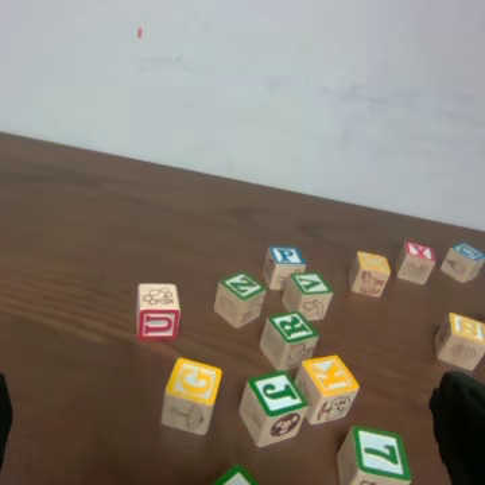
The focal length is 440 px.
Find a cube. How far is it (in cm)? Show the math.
Position in the image: (328, 384)
Edge pixels: (319, 357), (337, 418)
Size in pixels = √((337 − 319)² + (418 − 357)²) = 64 px
Real size ≈ 4.1 cm
Distance = focal length × real size / size in pixels = 440 × 4.1 / 64 = 28.2 cm
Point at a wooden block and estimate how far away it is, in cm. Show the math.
Position in the image: (372, 457)
Edge pixels: (337, 455), (406, 455)
Size in pixels = 406 − 337 = 69 px
Real size ≈ 3.9 cm
Distance = focal length × real size / size in pixels = 440 × 3.9 / 69 = 24.9 cm
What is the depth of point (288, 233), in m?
0.508
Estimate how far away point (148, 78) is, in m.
0.570
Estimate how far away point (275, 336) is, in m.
0.322
